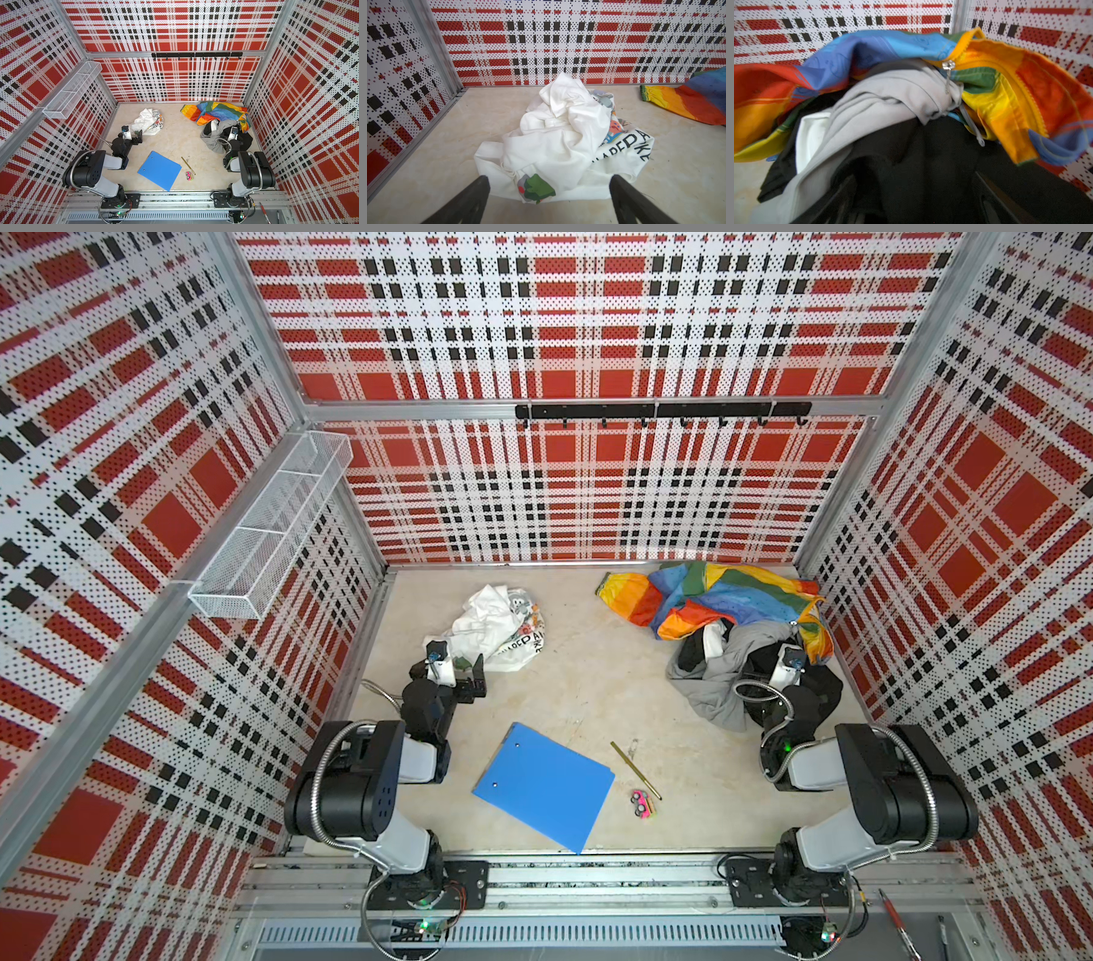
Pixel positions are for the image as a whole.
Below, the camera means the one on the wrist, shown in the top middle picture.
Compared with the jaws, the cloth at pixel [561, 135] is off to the right.
